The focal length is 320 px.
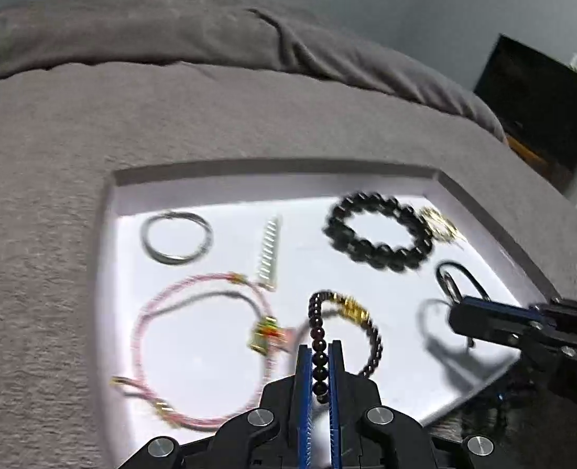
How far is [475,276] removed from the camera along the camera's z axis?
0.760 ft

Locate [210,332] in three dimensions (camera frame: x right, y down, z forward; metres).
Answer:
(-0.039, 0.048, 0.152)

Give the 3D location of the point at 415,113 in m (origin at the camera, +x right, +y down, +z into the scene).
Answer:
(0.266, -0.269, 0.629)

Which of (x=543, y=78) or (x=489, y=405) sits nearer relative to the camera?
(x=489, y=405)

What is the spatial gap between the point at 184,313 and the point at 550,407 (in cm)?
24.1

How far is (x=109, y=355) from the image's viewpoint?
0.12 metres

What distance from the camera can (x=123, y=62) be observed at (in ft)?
1.58

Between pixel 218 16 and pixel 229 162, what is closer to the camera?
pixel 229 162

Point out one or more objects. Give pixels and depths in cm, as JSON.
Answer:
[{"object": "white tray", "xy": [268, 174], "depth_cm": 23.4}]

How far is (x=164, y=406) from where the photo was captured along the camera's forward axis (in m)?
0.12

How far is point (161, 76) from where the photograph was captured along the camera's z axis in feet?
1.46

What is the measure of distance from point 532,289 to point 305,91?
0.46 metres

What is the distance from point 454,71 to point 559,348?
2.11 meters

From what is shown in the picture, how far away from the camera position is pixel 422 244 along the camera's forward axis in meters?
0.23

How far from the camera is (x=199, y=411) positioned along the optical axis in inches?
4.69

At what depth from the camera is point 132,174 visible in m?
0.19

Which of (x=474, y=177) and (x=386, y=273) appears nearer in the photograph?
(x=386, y=273)

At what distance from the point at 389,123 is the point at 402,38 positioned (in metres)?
2.19
